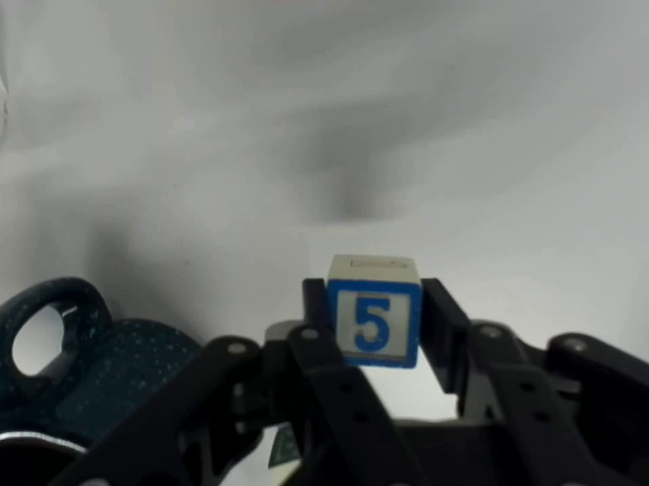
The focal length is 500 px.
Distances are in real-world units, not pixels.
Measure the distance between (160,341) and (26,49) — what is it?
0.147 meters

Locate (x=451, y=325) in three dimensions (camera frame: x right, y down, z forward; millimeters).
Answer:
(34, 22, 138)

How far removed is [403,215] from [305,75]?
0.074 meters

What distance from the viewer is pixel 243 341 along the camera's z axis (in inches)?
4.74

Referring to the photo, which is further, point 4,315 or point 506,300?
point 506,300

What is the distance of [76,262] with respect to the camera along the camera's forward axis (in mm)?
247

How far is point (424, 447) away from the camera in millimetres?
91

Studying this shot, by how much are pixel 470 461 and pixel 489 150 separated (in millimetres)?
151

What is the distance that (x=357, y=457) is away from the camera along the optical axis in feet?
0.254

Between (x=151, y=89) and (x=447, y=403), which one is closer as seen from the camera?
(x=151, y=89)

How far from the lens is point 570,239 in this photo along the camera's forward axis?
22.2cm

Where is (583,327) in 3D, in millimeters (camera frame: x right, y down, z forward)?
(117, 39, 236)

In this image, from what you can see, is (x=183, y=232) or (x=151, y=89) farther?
(x=183, y=232)

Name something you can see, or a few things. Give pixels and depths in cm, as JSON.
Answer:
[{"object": "cream-and-blue cubic block", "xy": [375, 325], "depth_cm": 15.8}]

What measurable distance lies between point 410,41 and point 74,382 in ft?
0.640

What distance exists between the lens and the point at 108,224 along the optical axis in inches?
9.38

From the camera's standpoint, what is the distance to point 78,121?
0.222 m

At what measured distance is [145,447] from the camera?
85mm
